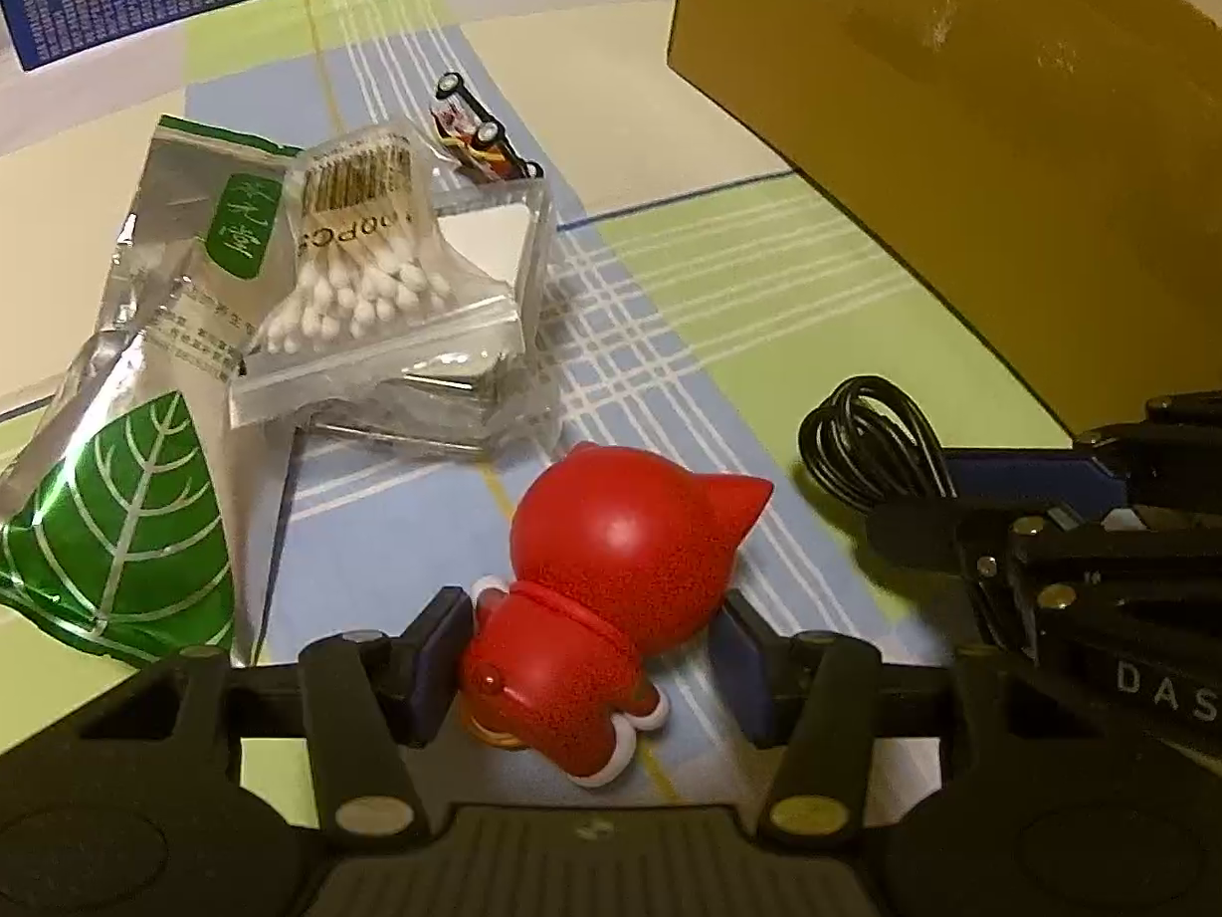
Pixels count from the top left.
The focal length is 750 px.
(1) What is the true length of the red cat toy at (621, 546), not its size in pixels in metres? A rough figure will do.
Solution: About 0.06m
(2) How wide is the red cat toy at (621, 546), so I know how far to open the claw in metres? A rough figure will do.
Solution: About 0.04m
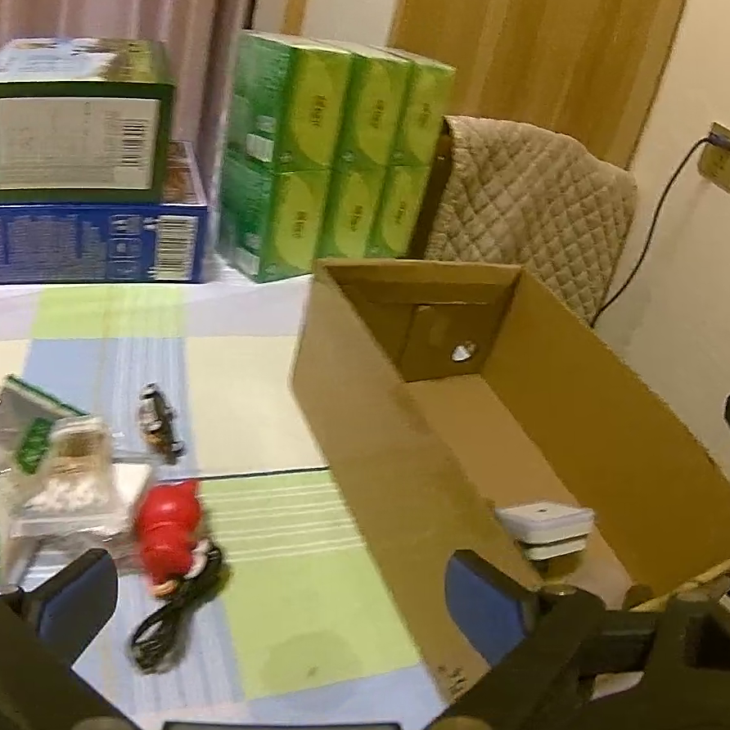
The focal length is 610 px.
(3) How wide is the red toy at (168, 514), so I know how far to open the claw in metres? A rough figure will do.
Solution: About 0.04m
